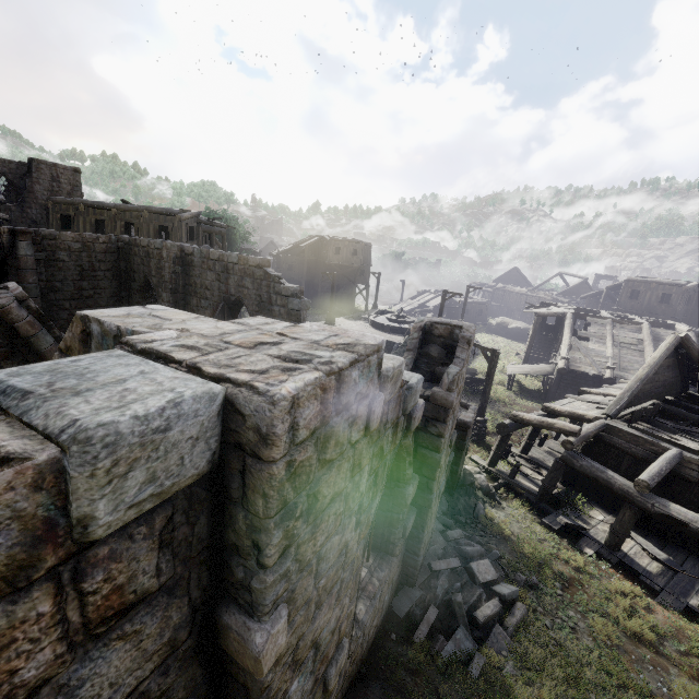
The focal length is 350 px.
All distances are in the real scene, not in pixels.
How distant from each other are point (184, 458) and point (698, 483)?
15.3m

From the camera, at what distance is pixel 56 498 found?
1162 mm

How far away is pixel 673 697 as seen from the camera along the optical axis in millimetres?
6930

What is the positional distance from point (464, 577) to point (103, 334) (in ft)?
30.7

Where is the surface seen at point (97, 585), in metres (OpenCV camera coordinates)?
(-0.98, 0.92, 1.37)

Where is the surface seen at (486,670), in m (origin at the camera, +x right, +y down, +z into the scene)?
(2.61, 6.11, 6.66)

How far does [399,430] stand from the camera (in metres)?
4.94

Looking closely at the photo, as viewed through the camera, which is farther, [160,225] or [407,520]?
[160,225]

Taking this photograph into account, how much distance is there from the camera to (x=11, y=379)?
1469 mm

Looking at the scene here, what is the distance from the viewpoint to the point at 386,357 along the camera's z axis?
406 cm

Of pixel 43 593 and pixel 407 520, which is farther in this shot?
pixel 407 520

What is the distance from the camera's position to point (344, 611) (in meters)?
3.30

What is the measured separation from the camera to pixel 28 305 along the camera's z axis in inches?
477

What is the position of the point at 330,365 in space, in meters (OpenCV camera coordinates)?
(-0.11, 0.09, 2.05)

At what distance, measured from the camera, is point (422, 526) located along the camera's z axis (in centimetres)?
757

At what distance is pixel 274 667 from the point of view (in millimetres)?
2195

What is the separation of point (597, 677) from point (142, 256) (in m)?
22.7

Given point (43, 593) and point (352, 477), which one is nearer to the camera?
point (43, 593)

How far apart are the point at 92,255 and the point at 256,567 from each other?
70.6 ft

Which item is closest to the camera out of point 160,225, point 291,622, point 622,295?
point 291,622

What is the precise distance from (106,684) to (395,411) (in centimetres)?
353

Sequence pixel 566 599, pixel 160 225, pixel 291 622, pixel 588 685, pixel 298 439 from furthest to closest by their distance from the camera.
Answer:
pixel 160 225 → pixel 566 599 → pixel 588 685 → pixel 291 622 → pixel 298 439

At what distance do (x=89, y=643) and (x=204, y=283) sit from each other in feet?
55.2
